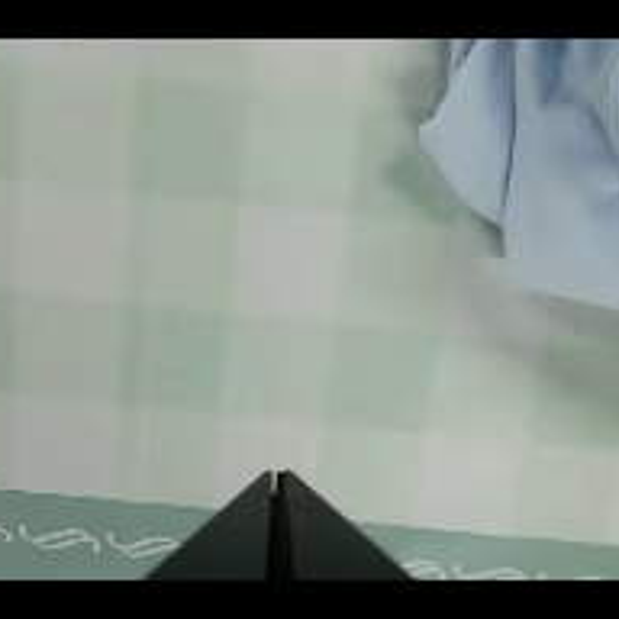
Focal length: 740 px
Query: What distance separates the point at (x=349, y=369) from the camera? Report lengths in millimeters. Answer in a sentence.
Result: The range from the camera to the point at (x=349, y=369) is 295 millimeters.
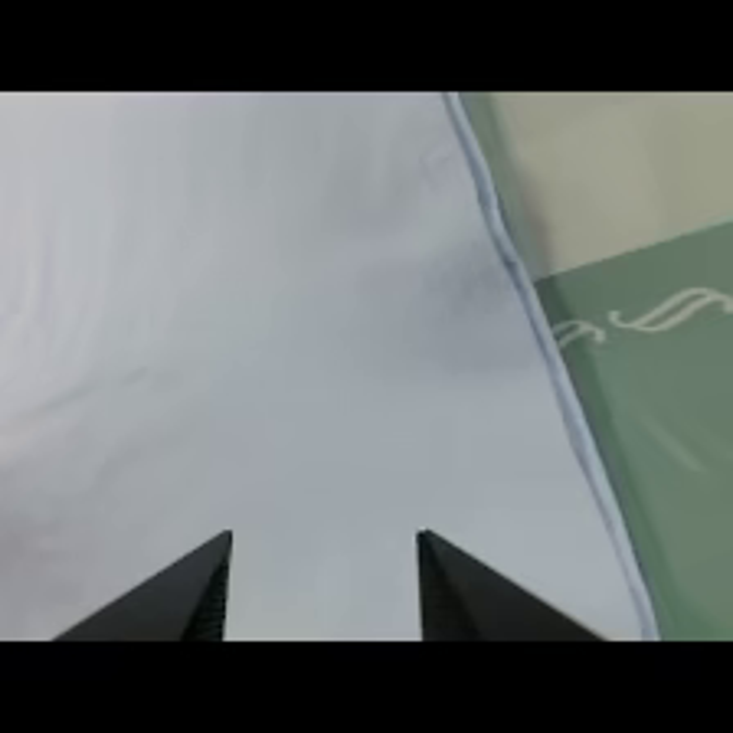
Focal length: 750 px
Query: What distance separates the point at (x=433, y=544) from the camera? Report lengths in millimeters. Answer in a sentence.
Result: The range from the camera to the point at (x=433, y=544) is 184 millimeters.
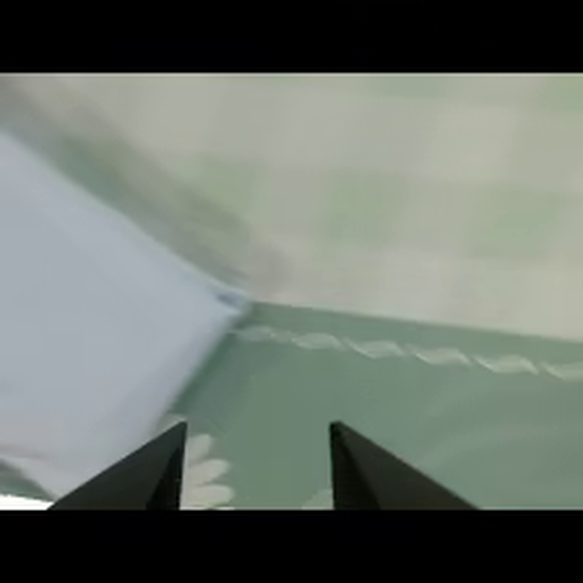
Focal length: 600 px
Query: What distance separates the point at (x=232, y=180) from the camera? Report lengths in millimeters. Answer in a sentence.
Result: The range from the camera to the point at (x=232, y=180) is 337 millimeters.
